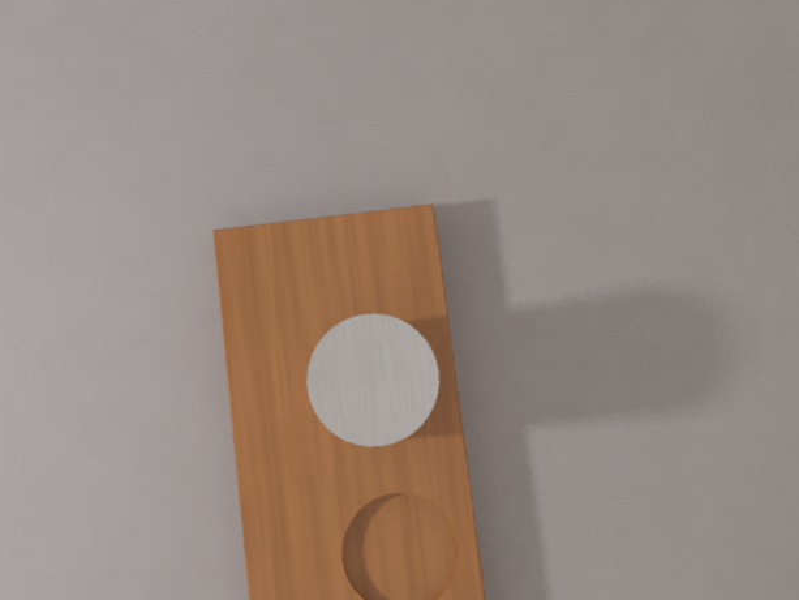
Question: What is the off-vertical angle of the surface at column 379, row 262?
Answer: ~90°

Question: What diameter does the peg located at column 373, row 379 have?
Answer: ~1.5 in

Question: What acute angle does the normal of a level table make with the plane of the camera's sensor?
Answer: ~83°

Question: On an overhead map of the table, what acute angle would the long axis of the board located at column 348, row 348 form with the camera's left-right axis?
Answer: ~83°

